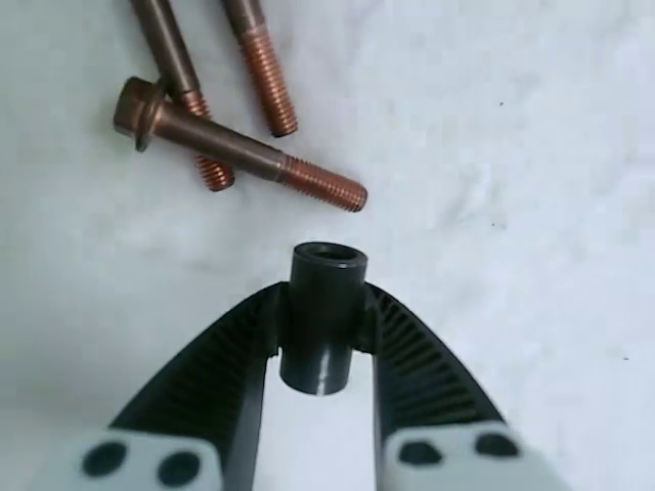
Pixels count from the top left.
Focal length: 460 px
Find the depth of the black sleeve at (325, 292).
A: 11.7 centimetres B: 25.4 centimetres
A
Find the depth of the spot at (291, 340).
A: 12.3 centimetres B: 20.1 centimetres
A
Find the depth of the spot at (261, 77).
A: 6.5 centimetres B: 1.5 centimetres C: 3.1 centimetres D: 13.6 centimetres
D
